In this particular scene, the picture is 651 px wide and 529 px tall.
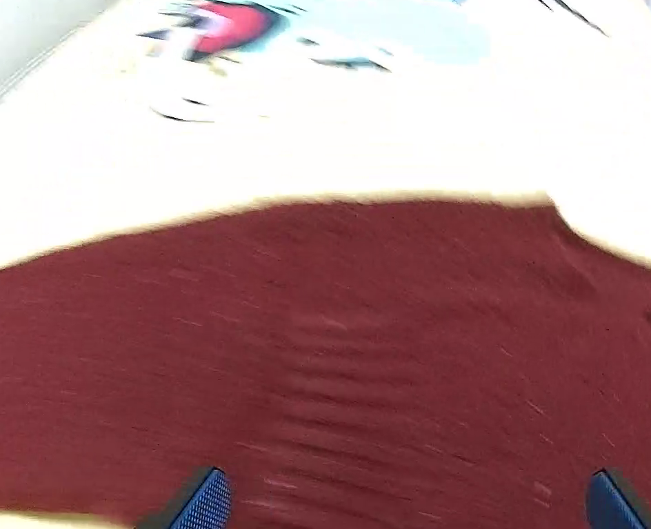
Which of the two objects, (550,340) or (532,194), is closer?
(550,340)

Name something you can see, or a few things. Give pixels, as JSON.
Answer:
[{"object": "sleeve", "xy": [9, 378]}]

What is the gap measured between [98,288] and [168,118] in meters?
0.193

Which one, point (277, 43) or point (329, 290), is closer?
point (329, 290)

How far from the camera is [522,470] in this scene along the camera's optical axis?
157 mm

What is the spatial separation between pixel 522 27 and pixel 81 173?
673 millimetres

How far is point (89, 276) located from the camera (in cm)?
22.6

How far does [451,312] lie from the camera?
8.08 inches

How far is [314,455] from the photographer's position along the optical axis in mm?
169

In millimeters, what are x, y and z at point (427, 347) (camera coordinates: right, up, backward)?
(48, -39, -195)

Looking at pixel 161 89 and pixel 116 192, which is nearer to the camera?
pixel 116 192

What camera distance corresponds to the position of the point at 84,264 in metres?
0.231

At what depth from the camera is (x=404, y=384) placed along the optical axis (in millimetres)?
185

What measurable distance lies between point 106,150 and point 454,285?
0.309 metres

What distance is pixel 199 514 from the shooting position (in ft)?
0.291

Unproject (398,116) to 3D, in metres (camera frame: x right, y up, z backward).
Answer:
(0.057, 0.128, -0.348)

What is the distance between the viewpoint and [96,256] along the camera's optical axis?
0.770 feet

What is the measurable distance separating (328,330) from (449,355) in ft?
0.195
